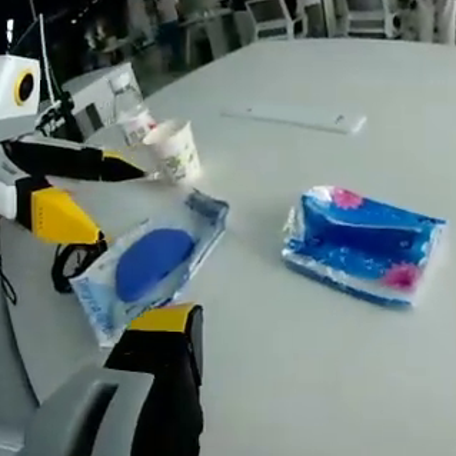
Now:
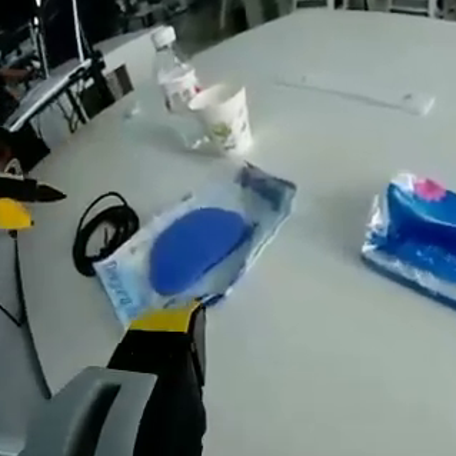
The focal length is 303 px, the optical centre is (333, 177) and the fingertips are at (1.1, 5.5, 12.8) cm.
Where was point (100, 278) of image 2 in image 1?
[75, 291]
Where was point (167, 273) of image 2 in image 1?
[130, 284]
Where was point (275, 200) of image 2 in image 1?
[213, 218]
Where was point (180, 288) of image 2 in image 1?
[139, 295]
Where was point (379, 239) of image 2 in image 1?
[297, 244]
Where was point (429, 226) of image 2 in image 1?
[339, 229]
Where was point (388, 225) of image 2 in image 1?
[304, 231]
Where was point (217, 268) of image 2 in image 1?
[168, 277]
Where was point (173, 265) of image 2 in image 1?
[134, 277]
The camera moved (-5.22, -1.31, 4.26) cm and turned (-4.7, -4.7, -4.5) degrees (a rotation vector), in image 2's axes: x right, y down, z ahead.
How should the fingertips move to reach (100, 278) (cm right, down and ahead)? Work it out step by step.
Match in image 1: (75, 291)
Lens distortion: too large to triangulate
Depth ≈ 21.2 cm
Right of the camera ≈ -22.1 cm
Down from the camera ≈ 9.6 cm
Offset = (right, down, depth) - fingertips = (-22.1, 9.6, 21.2) - (1.1, 5.5, 12.8) = (-23.2, 4.1, 8.4) cm
Between the fingers? no
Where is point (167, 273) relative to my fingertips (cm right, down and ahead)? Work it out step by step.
Match in image 1: (130, 284)
Lens distortion: too large to triangulate
Depth ≈ 23.7 cm
Right of the camera ≈ -15.1 cm
Down from the camera ≈ 8.8 cm
Offset = (right, down, depth) - fingertips = (-15.1, 8.8, 23.7) - (1.1, 5.5, 12.8) = (-16.2, 3.3, 10.9) cm
Between the fingers? no
